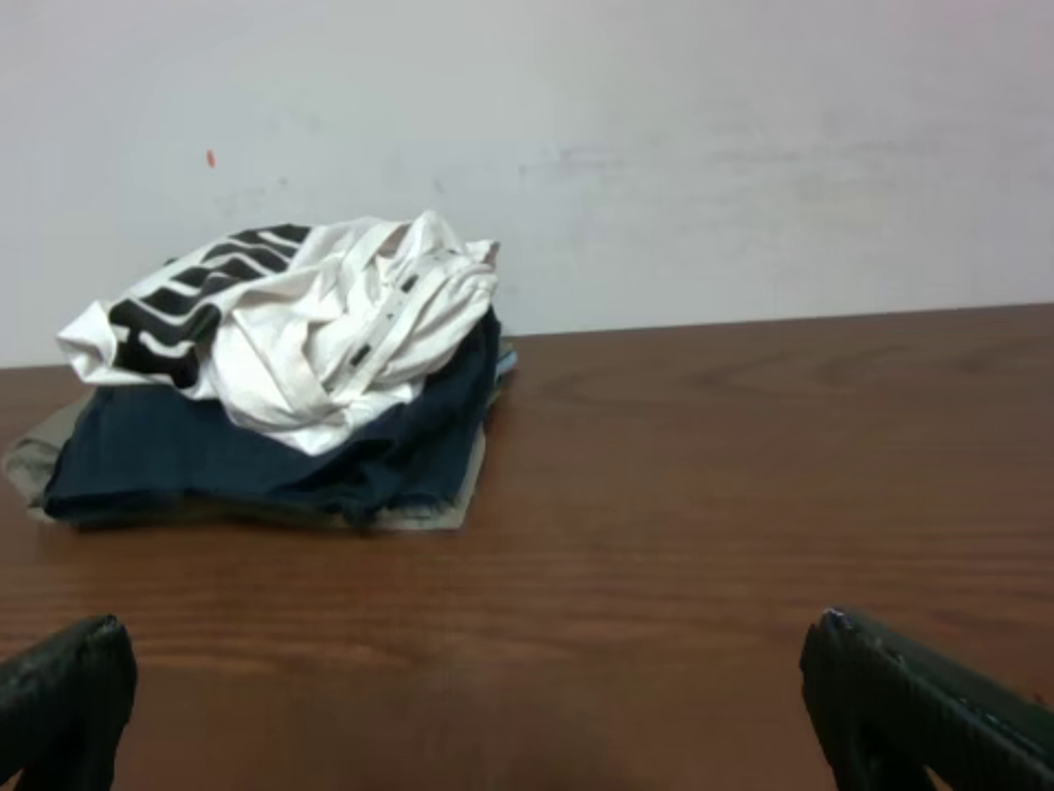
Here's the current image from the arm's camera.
For the cloth seen at (x=301, y=319), the width is 23.5 cm.
The camera depth at the cloth seen at (x=301, y=319) is 38.8 cm.
